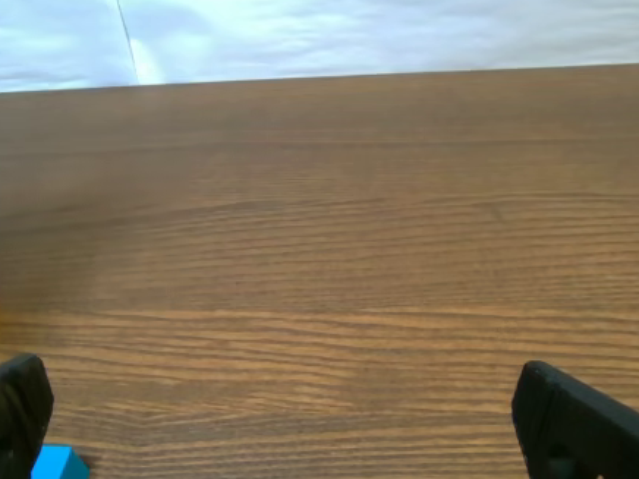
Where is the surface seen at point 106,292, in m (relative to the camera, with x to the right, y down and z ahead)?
(-0.153, 0.038, 0.333)

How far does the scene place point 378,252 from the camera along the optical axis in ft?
1.18

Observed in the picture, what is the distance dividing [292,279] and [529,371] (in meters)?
0.25

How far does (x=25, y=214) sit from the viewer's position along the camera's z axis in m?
0.41

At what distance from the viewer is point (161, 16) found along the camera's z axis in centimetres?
55.7

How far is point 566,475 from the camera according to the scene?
8.9 cm

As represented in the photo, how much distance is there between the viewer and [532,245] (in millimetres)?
363

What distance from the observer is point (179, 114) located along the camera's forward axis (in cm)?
54.1

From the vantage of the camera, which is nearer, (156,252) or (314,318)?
(314,318)

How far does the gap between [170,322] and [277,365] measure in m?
0.08

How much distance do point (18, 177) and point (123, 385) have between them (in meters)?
0.30

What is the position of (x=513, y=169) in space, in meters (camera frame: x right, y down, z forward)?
(0.171, -0.062, 0.439)

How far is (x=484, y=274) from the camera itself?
0.34 meters

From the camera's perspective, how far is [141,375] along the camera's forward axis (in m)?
0.28

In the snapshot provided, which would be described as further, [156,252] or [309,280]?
[156,252]

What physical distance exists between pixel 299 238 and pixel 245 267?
0.05 metres

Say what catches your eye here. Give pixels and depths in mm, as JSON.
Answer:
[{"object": "pale wall", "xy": [402, 22], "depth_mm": 571}, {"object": "blue cube", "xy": [53, 472], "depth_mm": 208}]

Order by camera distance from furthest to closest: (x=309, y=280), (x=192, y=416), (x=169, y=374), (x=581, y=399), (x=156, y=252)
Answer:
(x=156, y=252) → (x=309, y=280) → (x=169, y=374) → (x=192, y=416) → (x=581, y=399)
